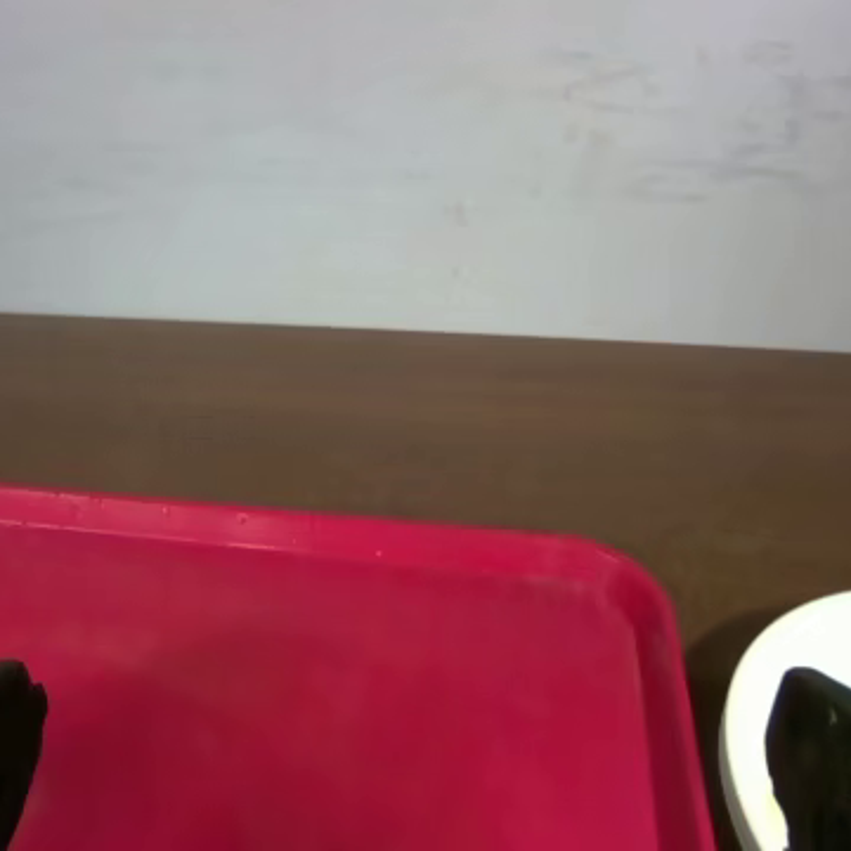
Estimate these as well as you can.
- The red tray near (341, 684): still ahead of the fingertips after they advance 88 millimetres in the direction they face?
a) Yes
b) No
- a)
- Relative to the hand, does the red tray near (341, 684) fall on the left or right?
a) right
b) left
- b)
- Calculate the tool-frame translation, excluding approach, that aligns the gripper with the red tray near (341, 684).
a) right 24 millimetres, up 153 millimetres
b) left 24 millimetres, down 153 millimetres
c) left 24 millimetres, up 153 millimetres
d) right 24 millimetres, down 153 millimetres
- b)
